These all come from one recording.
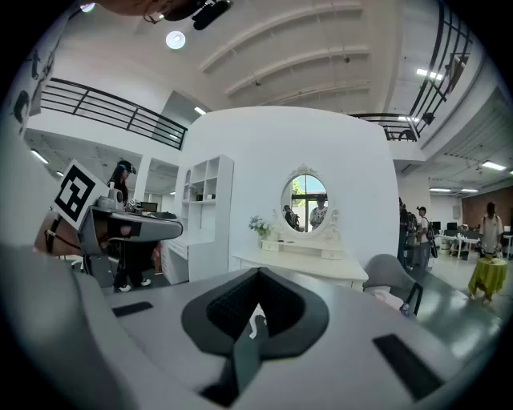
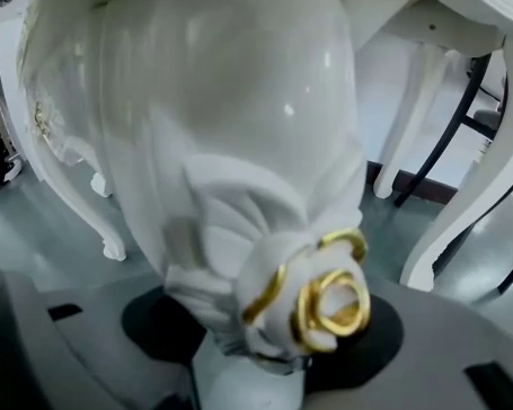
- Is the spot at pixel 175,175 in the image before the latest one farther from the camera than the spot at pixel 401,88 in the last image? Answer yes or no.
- Yes.
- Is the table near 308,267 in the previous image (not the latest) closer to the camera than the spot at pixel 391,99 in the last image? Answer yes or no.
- No.
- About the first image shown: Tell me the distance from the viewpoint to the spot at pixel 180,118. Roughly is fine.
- 3.3 meters.
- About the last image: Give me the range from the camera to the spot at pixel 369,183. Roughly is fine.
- 0.6 meters.
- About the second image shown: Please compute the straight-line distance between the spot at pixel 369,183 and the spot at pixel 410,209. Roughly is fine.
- 0.2 meters.
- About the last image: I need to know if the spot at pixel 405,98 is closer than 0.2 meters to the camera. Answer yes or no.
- No.
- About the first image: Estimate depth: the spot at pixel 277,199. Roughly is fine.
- 1.2 meters.
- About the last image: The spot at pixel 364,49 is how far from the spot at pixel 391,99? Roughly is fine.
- 0.2 meters.
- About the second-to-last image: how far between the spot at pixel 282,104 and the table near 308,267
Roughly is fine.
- 5.4 meters.
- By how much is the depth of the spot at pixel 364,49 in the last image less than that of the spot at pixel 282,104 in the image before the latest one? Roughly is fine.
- 3.4 meters.
